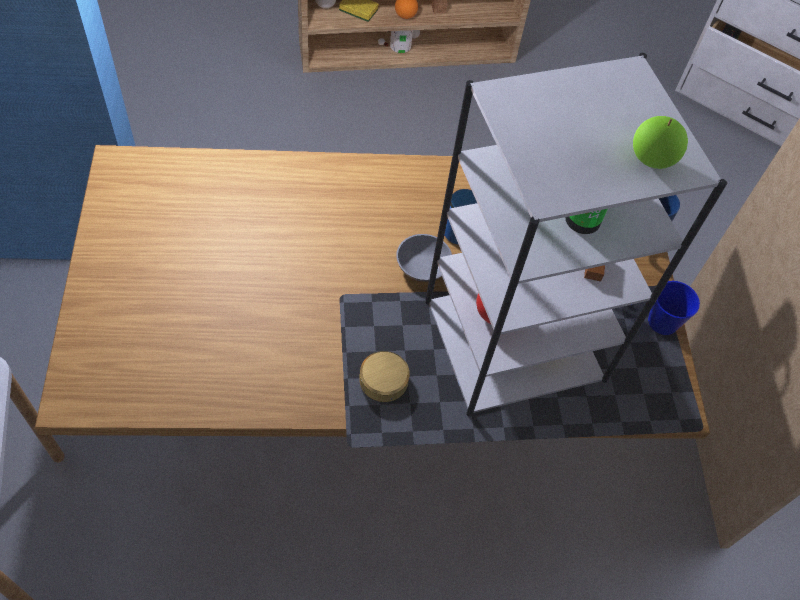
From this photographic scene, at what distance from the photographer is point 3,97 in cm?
185.4

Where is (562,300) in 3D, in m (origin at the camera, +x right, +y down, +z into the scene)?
(0.243, 0.001, 1.294)

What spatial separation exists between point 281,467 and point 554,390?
84.0cm

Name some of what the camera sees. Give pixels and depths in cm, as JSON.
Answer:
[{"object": "can", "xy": [384, 376], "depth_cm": 147.2}]

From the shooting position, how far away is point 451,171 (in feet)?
4.225

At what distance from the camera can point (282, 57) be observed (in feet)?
9.348

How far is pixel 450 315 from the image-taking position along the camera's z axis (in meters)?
1.581

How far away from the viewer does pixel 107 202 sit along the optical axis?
1.668 m

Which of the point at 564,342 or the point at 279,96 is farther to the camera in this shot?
the point at 279,96

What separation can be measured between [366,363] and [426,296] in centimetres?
18.5

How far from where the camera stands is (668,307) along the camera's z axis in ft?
5.314

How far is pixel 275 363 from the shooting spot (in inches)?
59.43

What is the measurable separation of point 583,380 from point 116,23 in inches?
83.83

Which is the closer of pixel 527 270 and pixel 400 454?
pixel 527 270

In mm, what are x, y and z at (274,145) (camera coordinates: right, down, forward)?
(-383, -471, 2642)

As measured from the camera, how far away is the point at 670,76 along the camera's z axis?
115.84 inches

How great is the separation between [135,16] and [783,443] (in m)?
2.366

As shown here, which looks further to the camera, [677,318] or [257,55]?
[257,55]
